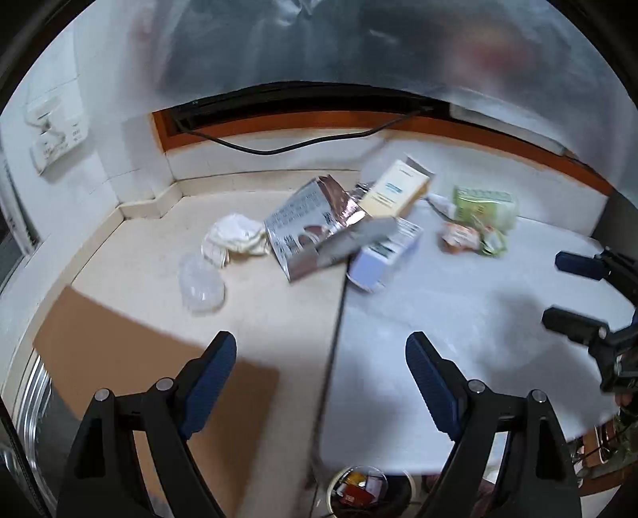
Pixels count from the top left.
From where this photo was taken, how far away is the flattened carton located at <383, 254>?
roughly 25.3 centimeters
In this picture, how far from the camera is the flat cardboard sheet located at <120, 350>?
roughly 21.7 centimeters
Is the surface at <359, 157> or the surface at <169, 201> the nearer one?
the surface at <359, 157>
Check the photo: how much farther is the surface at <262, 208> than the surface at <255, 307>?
roughly 14.3 centimeters
